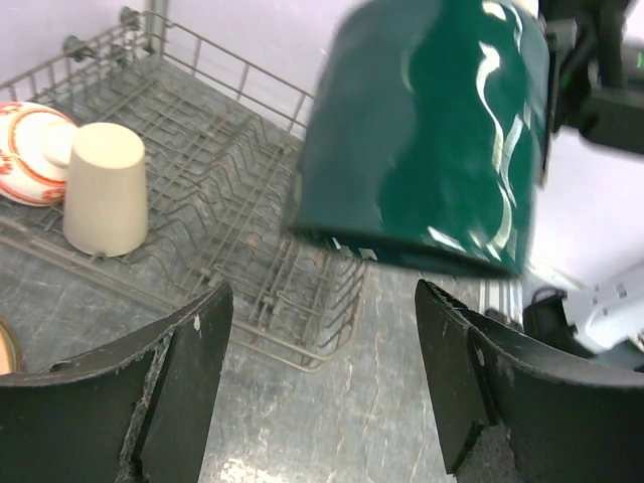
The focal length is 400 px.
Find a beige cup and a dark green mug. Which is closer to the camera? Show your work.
Beige cup: pixel (106, 198), depth ≈ 37.9 cm
Dark green mug: pixel (415, 176), depth ≈ 10.9 cm
Comparison: 10.9 < 37.9
Closer: dark green mug
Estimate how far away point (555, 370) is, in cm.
6.7
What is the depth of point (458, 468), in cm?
10.2
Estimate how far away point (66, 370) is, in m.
0.07
